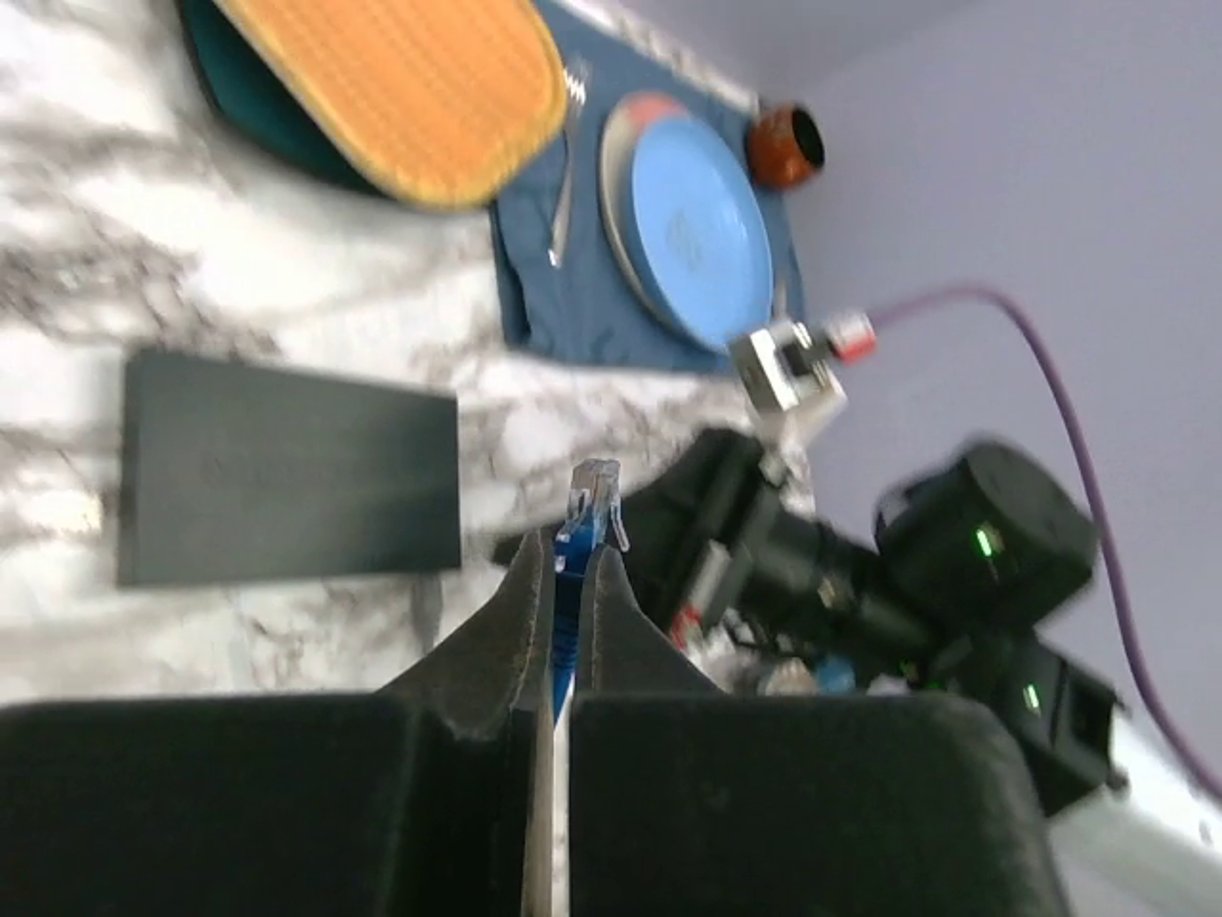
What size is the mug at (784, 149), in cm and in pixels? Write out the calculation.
Actual size ≈ 7.7 cm
Opposite edges: (775, 110), (794, 186)
Size in the image = √((794 − 775)² + (186 − 110)²) = 78 px
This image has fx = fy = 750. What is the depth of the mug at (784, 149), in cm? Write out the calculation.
Depth = focal length × actual size ÷ size in the image = 750 × 7.7 ÷ 78 = 74.0 cm
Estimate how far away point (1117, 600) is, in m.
0.639
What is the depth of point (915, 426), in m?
0.750
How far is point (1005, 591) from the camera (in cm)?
30.2
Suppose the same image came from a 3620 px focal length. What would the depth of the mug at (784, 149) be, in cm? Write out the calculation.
Depth = focal length × actual size ÷ size in the image = 3620 × 7.7 ÷ 78 = 357.4 cm
